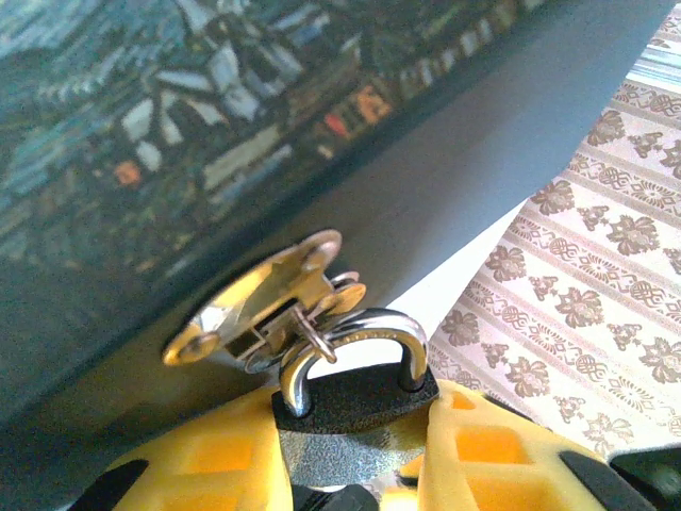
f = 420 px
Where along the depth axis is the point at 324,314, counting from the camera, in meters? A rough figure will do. 0.07
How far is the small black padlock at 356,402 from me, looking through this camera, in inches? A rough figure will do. 3
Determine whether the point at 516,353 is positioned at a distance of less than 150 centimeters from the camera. Yes.
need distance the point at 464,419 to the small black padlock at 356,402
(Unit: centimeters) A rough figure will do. 2
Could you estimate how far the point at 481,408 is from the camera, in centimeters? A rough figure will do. 8
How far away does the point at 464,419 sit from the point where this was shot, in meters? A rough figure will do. 0.07
